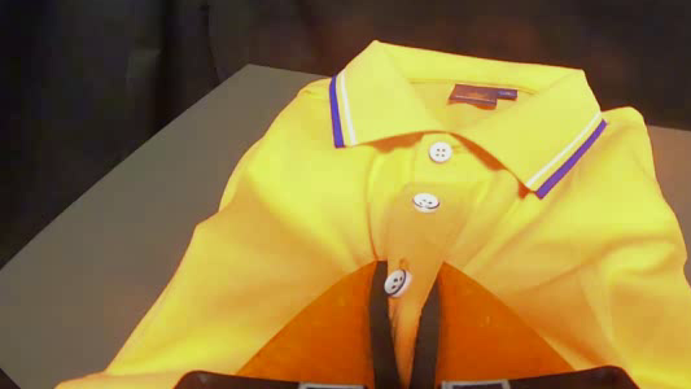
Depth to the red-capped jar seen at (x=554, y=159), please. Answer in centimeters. I don't see any red-capped jar in this image.
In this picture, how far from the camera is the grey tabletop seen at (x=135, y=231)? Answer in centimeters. 25.0 cm
